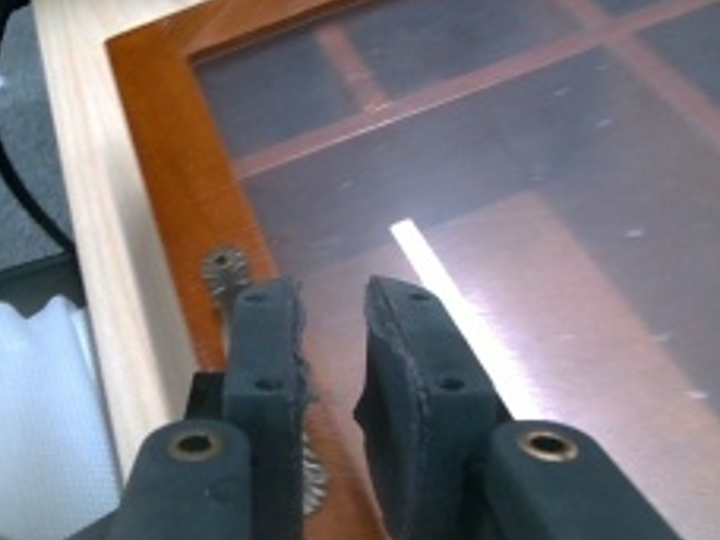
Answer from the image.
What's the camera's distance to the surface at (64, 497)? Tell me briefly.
Roughly 0.232m from the viewpoint.
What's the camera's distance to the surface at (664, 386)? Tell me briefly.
Roughly 0.174m from the viewpoint.
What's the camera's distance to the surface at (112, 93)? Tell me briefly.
Roughly 0.291m from the viewpoint.
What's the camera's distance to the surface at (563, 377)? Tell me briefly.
Roughly 0.177m from the viewpoint.
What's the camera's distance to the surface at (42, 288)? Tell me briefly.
Roughly 0.397m from the viewpoint.
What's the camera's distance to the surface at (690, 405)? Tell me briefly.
Roughly 0.171m from the viewpoint.
